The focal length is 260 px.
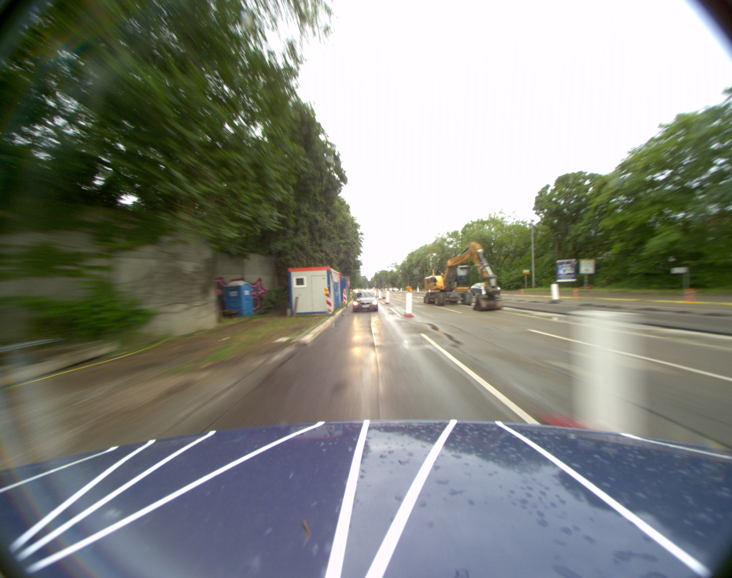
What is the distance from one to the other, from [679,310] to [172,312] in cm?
2104

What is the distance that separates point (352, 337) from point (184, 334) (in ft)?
20.1

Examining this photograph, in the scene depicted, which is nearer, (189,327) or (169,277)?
(169,277)

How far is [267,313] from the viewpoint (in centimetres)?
1740

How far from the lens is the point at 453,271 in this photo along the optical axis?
67.4 feet

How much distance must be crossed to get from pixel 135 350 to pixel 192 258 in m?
3.68

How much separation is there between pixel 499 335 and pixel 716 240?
2613 cm

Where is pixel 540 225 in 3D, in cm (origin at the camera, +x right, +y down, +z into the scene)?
(2879, -1110, 4275)

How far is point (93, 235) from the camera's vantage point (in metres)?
7.62

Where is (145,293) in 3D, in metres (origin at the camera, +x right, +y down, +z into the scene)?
(-7.26, 0.06, 8.38)

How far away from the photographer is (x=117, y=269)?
7944 millimetres

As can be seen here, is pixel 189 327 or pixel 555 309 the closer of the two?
pixel 189 327

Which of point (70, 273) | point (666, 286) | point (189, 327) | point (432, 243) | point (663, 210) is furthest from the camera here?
point (432, 243)

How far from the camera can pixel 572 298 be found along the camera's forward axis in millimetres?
21004

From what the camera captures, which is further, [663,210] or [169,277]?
[663,210]

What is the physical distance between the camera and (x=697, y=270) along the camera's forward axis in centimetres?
2110

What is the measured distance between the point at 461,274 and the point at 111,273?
2073 cm

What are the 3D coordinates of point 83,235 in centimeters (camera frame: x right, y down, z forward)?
(-830, -163, 751)

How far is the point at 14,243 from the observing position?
21.5ft

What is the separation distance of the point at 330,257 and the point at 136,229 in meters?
17.3

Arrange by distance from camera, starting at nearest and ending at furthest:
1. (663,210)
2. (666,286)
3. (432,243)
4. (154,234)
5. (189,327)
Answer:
1. (154,234)
2. (189,327)
3. (663,210)
4. (666,286)
5. (432,243)

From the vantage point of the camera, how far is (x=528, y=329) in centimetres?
920

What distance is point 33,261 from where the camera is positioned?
675cm
